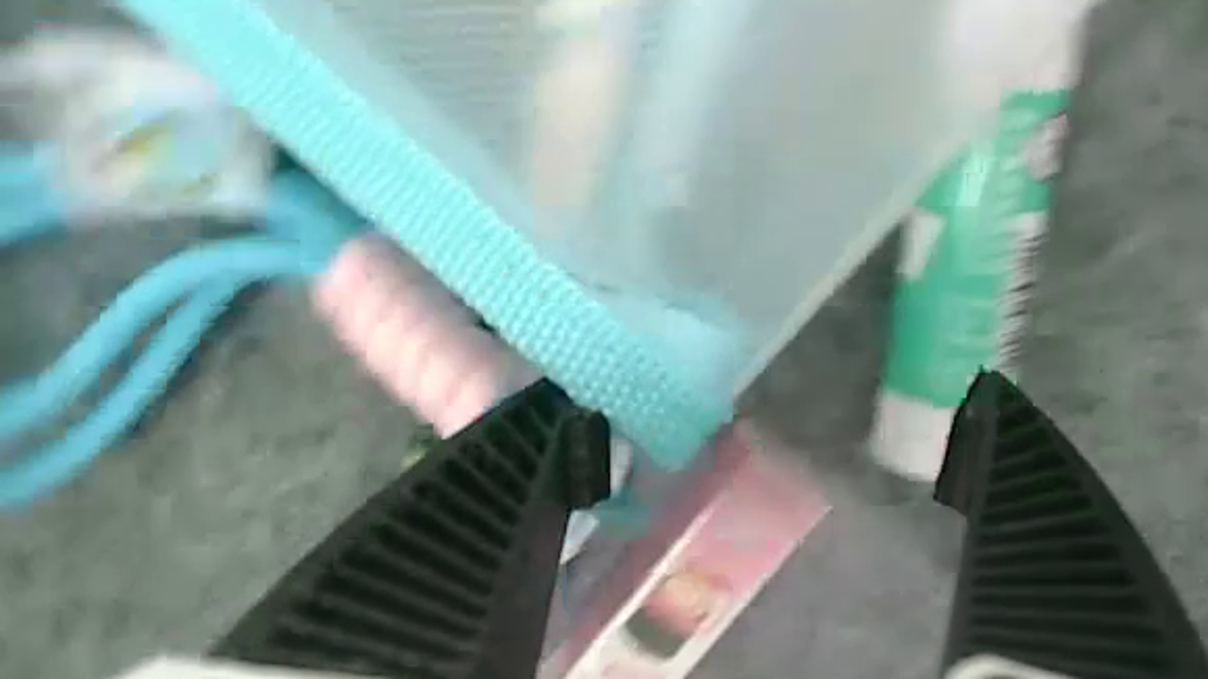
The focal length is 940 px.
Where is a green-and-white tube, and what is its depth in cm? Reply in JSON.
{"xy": [973, 230], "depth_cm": 14.1}
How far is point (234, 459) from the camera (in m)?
0.16
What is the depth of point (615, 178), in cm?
15.3
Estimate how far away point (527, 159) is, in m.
0.15
